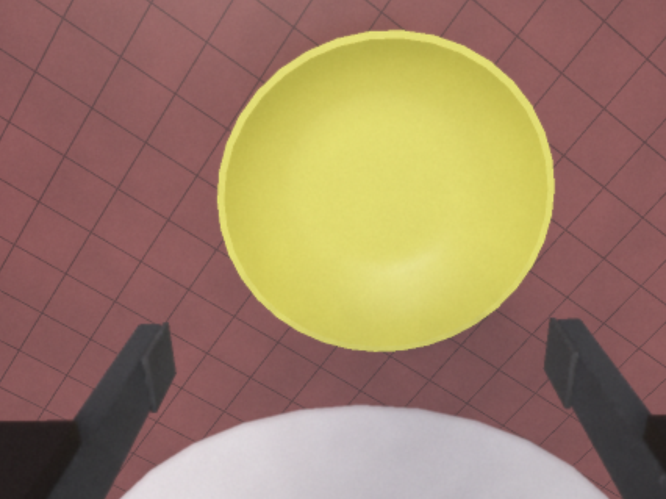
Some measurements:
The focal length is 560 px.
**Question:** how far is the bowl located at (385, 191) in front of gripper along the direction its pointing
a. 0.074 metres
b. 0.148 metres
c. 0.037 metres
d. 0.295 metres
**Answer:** b

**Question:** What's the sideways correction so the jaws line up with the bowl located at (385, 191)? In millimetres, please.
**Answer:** right: 15 millimetres

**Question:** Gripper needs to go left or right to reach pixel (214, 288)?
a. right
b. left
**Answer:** b

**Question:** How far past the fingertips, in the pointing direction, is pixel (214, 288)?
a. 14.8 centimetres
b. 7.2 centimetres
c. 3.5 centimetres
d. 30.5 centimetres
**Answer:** a

